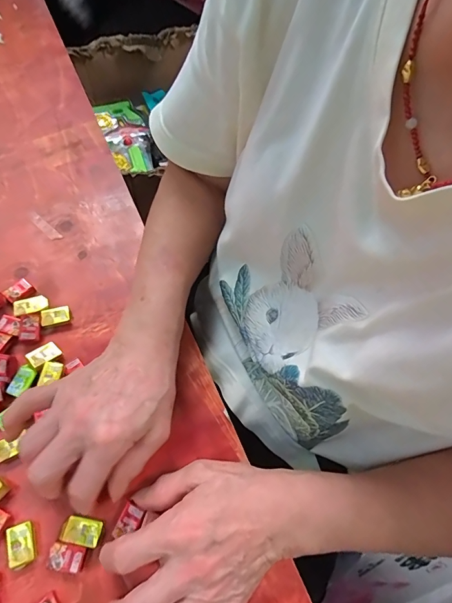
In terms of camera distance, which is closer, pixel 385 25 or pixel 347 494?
pixel 385 25

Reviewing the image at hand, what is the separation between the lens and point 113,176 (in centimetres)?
44.4

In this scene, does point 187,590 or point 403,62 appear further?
point 187,590

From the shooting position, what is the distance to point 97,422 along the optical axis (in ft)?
0.80

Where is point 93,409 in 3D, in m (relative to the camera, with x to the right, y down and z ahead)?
(-0.091, 0.075, 0.249)

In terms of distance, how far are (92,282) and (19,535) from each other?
0.22 meters

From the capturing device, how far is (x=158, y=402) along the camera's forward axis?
0.877ft

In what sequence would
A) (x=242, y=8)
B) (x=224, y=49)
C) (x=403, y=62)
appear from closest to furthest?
(x=403, y=62) < (x=242, y=8) < (x=224, y=49)

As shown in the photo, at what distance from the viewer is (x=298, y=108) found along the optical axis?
0.21m

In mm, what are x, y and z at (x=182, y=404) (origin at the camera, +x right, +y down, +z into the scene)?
(-39, 92, 319)

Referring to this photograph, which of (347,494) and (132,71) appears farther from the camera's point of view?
(132,71)

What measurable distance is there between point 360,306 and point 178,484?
0.18 meters

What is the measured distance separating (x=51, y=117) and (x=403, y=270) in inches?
20.07

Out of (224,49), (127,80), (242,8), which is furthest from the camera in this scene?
(127,80)

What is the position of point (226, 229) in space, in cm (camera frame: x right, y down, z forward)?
(0.0, -6.1, 31.0)

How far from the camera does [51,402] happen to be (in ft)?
0.86

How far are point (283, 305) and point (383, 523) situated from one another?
0.563 feet

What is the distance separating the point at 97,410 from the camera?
248 mm

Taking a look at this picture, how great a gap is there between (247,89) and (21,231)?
29.7 centimetres

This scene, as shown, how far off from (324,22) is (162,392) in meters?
0.25

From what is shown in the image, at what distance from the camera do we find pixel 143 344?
0.28m

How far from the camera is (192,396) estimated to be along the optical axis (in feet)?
1.07

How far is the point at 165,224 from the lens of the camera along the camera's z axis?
1.106 feet
